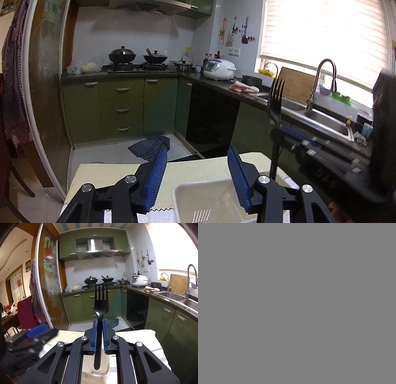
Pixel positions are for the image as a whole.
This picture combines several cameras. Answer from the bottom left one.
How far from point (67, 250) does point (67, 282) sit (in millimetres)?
881

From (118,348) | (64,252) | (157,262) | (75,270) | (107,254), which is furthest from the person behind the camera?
(75,270)

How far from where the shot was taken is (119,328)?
1.52 metres

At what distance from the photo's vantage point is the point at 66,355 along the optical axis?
0.211 ft

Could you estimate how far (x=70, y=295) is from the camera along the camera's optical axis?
154.3 centimetres

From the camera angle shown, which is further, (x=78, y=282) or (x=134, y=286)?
(x=78, y=282)

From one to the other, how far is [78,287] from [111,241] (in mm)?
1560

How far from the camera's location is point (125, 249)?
4.797 ft

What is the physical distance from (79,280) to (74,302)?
71.3 cm

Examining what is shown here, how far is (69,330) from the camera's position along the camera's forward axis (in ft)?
5.29

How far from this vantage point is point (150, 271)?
119.7 centimetres

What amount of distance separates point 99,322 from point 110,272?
2.14 metres

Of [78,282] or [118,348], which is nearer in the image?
[118,348]

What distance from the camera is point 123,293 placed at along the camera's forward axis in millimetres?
1540

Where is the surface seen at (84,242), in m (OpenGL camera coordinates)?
(-0.374, 1.678, -1.499)

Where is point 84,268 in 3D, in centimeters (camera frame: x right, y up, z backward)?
(-38.7, 100.1, -188.2)

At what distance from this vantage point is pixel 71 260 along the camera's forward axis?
1.76m

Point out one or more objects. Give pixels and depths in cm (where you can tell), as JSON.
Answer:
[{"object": "black plastic fork", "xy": [101, 305], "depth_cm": 13.5}, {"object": "red chair", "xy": [26, 312]}, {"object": "holder", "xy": [106, 375]}, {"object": "sink", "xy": [172, 296]}]
